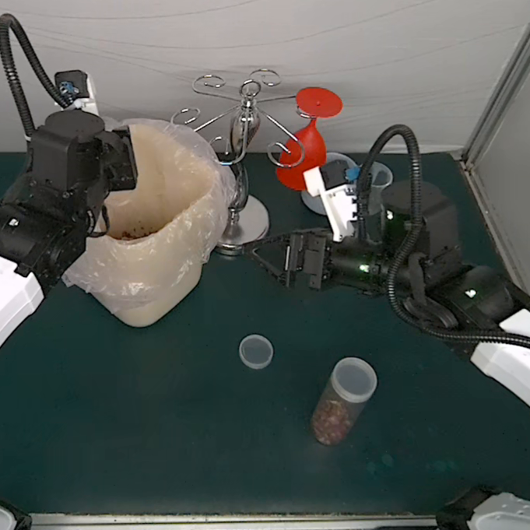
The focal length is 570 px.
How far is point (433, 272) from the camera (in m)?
0.562
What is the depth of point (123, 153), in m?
0.653
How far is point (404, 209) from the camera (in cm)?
54.9
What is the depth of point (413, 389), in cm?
72.9
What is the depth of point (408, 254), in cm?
55.7
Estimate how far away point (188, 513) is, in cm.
79.5
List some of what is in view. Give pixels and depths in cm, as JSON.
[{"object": "jar with flowers right side", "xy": [353, 380], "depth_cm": 74.1}, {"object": "clear plastic jar lid", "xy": [255, 352], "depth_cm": 94.7}]
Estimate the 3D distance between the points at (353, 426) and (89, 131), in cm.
58.8
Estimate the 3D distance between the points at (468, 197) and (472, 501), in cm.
67.6
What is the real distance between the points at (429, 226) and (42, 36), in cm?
78.3
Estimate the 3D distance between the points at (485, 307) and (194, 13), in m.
0.706
